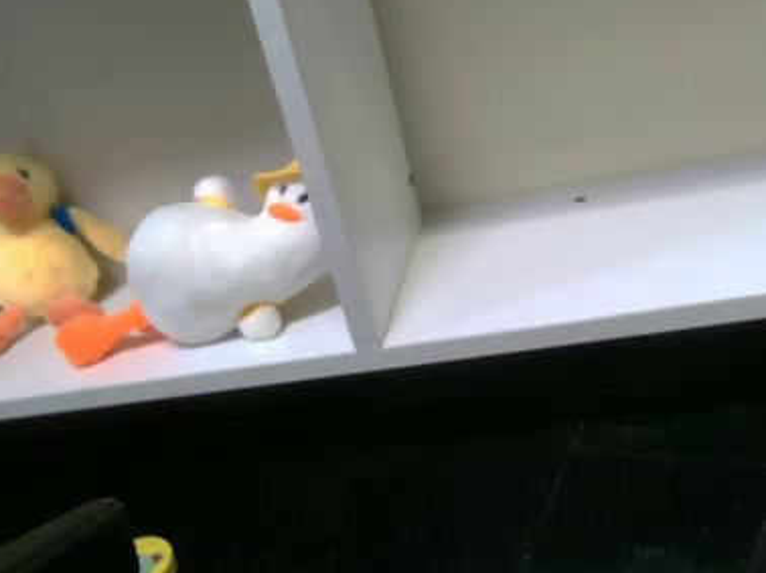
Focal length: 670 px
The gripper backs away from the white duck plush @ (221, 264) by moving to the right.
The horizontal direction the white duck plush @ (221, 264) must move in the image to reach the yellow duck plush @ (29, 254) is left.
